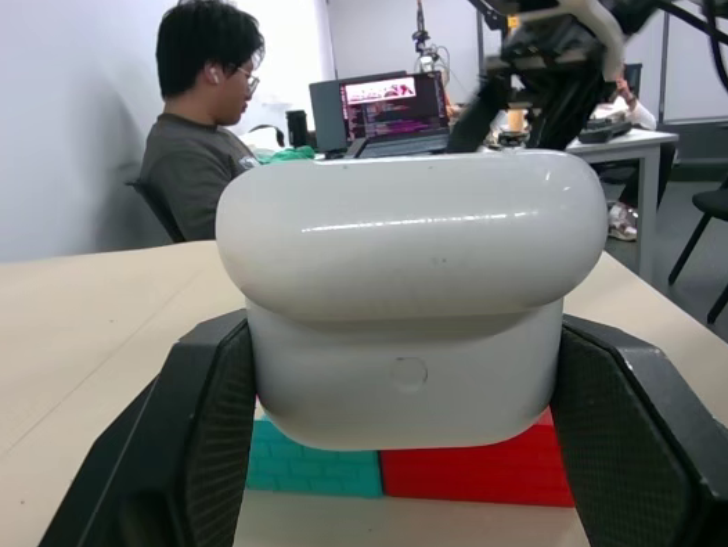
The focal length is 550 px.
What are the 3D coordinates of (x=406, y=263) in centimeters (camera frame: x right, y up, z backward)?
(0.6, 0.1, -7.4)

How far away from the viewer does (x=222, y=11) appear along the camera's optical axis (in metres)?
1.092

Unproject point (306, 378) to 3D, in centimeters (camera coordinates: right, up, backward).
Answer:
(-0.9, -1.7, -8.6)

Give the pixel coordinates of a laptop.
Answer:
(384, 108)

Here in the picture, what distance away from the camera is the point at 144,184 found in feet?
3.370

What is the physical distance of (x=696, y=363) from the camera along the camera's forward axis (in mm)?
345

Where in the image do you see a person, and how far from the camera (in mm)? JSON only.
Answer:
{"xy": [201, 125], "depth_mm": 1119}

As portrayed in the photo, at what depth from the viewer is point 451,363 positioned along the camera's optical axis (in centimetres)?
8.4

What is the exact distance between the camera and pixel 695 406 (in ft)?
0.213

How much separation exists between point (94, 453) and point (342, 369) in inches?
1.42

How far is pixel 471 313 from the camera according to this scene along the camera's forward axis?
0.079 metres

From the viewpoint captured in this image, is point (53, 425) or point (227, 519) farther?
point (53, 425)

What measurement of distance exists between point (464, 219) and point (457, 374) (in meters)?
0.025

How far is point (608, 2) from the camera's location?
293mm

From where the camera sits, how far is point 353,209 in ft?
0.250

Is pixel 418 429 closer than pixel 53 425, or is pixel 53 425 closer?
pixel 418 429

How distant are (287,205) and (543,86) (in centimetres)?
28.2

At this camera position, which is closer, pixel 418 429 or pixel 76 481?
pixel 76 481
